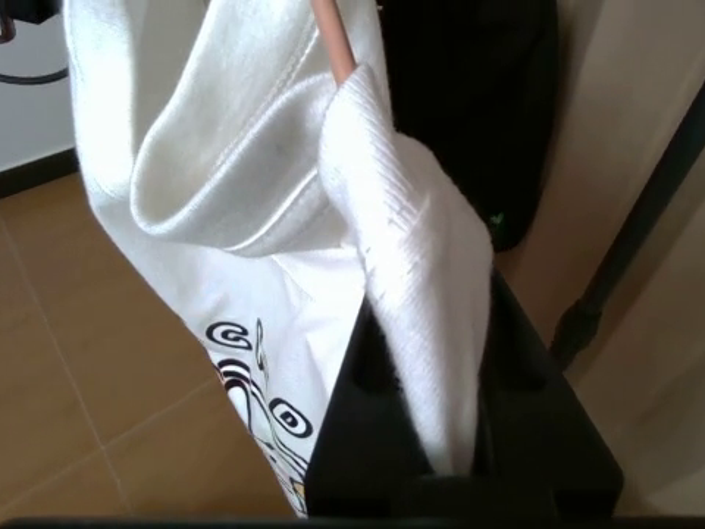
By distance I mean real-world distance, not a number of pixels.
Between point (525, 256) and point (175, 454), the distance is ninety-three centimetres.
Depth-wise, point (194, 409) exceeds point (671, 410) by forty-nine centimetres.
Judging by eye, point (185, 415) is one hundred twenty-two centimetres from the camera.
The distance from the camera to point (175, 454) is one hundred fifteen centimetres.
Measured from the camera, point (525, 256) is eighty-three centimetres away.
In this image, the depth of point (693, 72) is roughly forty-five centimetres.
